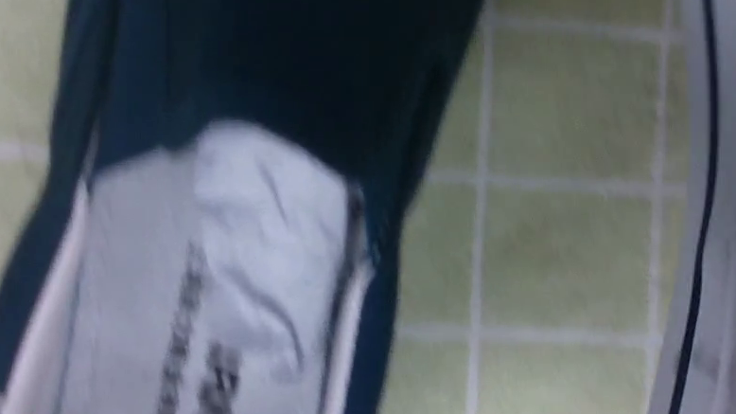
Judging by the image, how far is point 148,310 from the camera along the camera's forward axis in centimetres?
18.8

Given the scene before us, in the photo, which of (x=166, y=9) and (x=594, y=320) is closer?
(x=166, y=9)

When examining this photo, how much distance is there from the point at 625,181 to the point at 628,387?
5.5 cm

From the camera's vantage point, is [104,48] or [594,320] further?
[594,320]

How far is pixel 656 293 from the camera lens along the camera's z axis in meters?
0.22

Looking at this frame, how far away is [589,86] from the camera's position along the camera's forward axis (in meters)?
0.22

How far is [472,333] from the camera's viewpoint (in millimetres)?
222

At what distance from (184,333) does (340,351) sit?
4.3 centimetres

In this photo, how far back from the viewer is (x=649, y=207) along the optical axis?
223mm

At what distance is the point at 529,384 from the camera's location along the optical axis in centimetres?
22.3

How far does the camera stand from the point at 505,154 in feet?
0.73

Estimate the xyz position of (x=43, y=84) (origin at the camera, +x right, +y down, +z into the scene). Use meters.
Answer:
(-0.078, -0.029, 0.220)

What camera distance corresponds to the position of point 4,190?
0.722ft

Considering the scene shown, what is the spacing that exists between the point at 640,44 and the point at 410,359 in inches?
4.05

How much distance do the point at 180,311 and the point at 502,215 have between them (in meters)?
0.09

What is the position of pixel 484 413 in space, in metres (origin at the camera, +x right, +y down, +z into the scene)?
(0.031, 0.055, 0.222)

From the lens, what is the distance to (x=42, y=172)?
0.723 ft

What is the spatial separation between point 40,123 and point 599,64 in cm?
14.1

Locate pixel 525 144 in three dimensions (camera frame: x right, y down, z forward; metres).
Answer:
(0.041, -0.016, 0.222)

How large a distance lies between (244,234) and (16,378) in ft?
0.17

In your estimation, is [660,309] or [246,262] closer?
[246,262]
